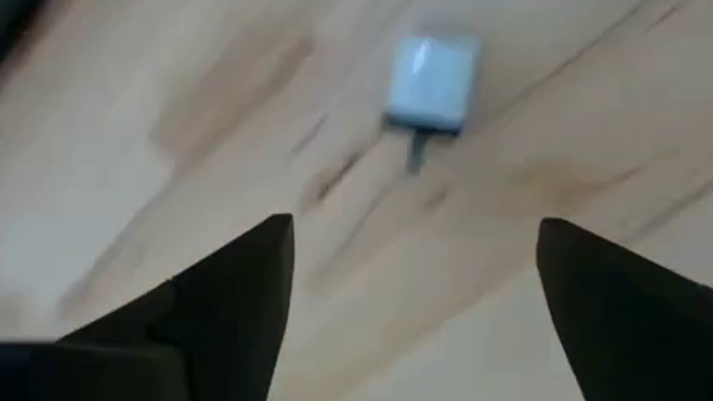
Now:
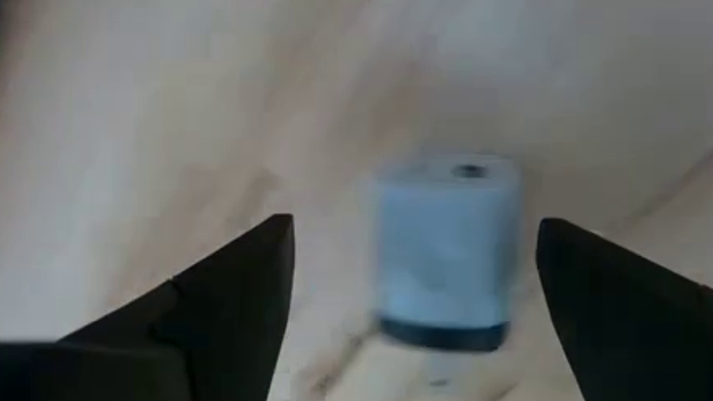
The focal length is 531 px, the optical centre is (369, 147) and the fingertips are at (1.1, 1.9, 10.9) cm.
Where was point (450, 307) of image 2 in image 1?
[435, 106]
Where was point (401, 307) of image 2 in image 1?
[401, 102]
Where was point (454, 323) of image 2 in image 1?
[434, 119]
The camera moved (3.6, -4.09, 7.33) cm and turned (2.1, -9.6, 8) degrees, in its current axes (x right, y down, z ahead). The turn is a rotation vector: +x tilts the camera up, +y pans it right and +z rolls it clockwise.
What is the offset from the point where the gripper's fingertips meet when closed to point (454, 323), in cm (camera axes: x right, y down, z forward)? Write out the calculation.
Match in image 1: (434, 119)
Lens distortion: small
Without the rotation = (434, 119) rotated by (-2.1, 9.6, -8) degrees = (523, 122)
Disparity in y = 122 - 323 = -201 px
Pixels from centre = 122 - 147 = -25 px
Depth = (focal length × move down - pixels from centre × move ahead) / disparity = (531 × (-4.09) - (-25) × 7.33) / (-201) = (-2171.79 - (-183.25)) / (-201) = -1988.54 / (-201) = 9.9 cm
Right of the camera = (x - centre x) × depth / focal length = (454 - 369) × 9.9 / 531 = 1.6 cm
Down from the camera = (y - centre y) × depth / focal length = (323 - 147) × 9.9 / 531 = 3.3 cm
From the fingertips = (right, down, depth) - fingertips = (1.6, 3.3, 9.9) - (1.1, 1.9, 10.9) = (0.5, 1.4, -1.0) cm
Would the fingertips close on that exact spot? yes
